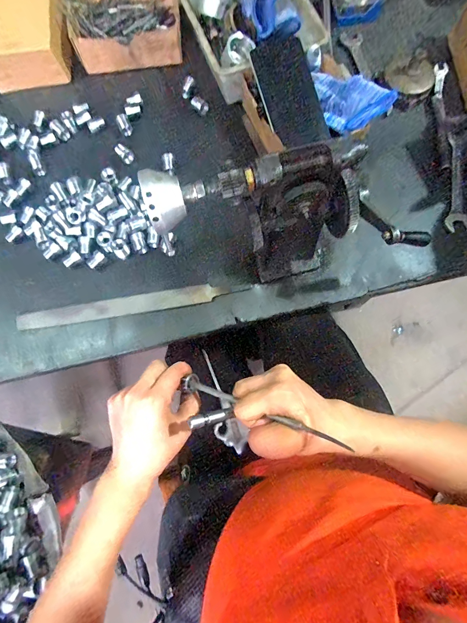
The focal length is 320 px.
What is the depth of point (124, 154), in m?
0.467
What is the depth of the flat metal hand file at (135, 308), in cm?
41.5
